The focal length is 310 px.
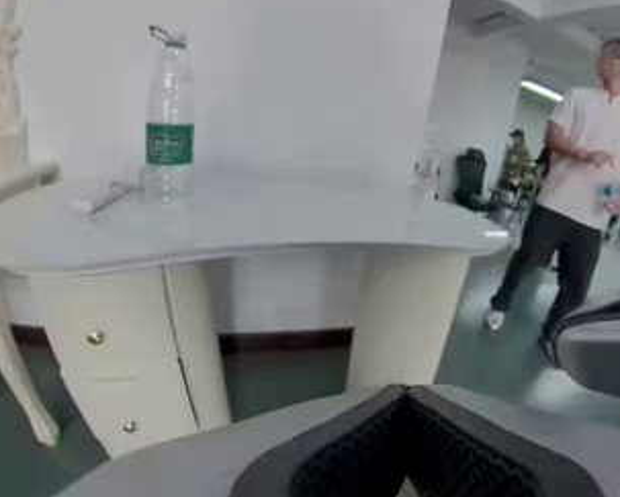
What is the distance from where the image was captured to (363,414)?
0.085 m

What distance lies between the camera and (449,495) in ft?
0.234

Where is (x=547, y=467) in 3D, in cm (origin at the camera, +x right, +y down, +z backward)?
(4.8, 5.0, -4.6)

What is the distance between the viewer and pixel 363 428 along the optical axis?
0.081 metres

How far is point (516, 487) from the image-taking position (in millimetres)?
50

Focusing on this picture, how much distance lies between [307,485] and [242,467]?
1.7 centimetres

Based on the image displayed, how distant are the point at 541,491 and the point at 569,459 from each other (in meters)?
0.011

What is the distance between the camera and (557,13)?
1.606 meters

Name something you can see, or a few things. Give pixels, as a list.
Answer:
- table (248, 228)

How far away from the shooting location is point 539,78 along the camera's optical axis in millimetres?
2887

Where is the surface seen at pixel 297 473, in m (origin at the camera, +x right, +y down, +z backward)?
(-0.005, 0.051, -0.064)

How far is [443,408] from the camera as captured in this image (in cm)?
8.3

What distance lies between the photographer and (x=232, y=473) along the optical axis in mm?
68
